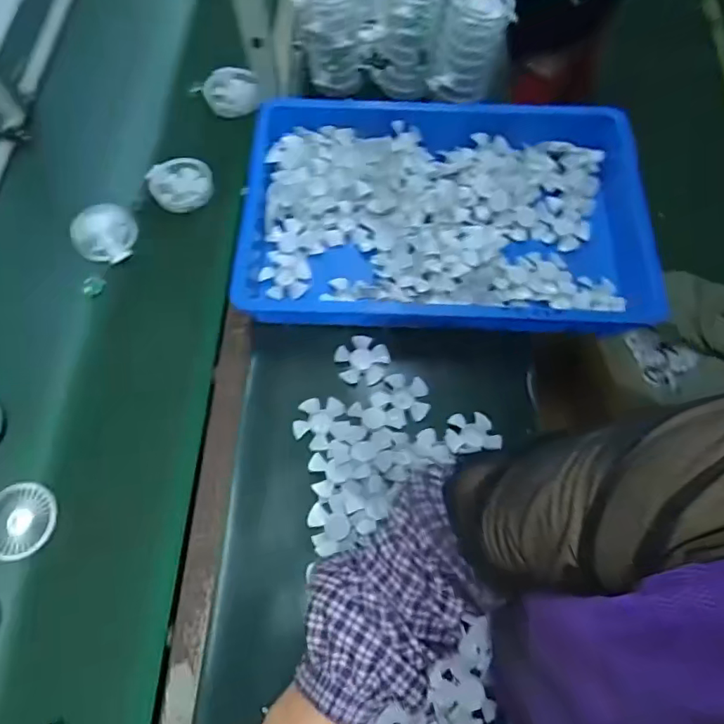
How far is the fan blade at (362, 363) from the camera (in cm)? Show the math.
Opposite edges: (333, 360), (391, 360)
Actual span ≈ 7.8 cm
Span in pixels = 391 - 333 = 58 px
Focal length ≈ 530 px
Distance from the camera = focal length * actual span / span in pixels = 530 * 7.8 / 58 = 71.3 cm
